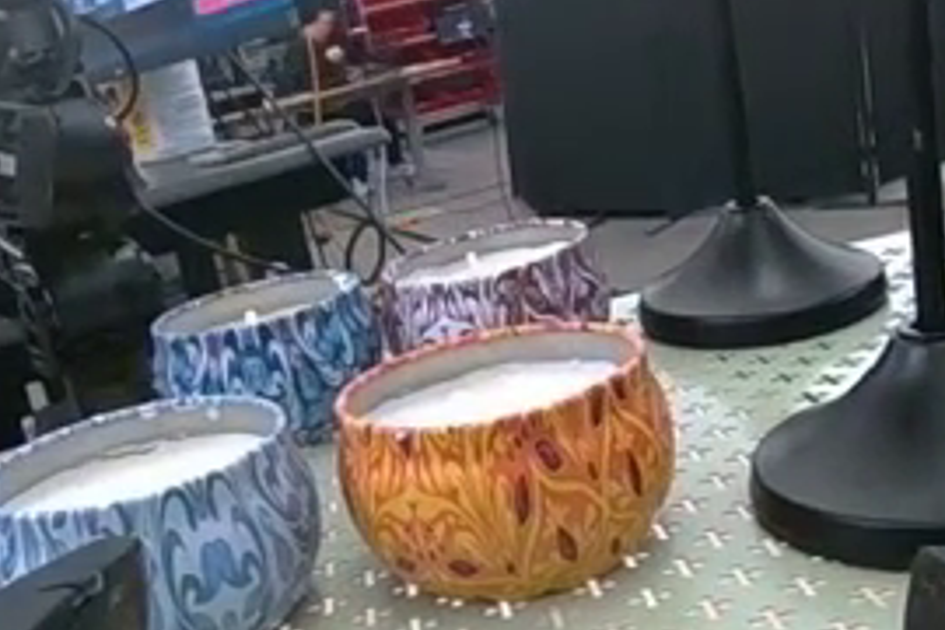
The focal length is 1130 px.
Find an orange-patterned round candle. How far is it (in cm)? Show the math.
Location: (505, 428)
Edge pixels: (347, 505), (669, 425)
Size in the image = sqrt((669 - 347)^2 + (505 - 425)^2) = 332 px
Physical size: about 5.9 cm
Depth = focal length * physical size / size in the image = 1130 * 5.9 / 332 = 20.1 cm
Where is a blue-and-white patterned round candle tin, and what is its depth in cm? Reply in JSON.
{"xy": [180, 474], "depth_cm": 20.2}
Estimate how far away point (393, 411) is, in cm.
21.2
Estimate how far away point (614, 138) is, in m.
4.136
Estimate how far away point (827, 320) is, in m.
0.294
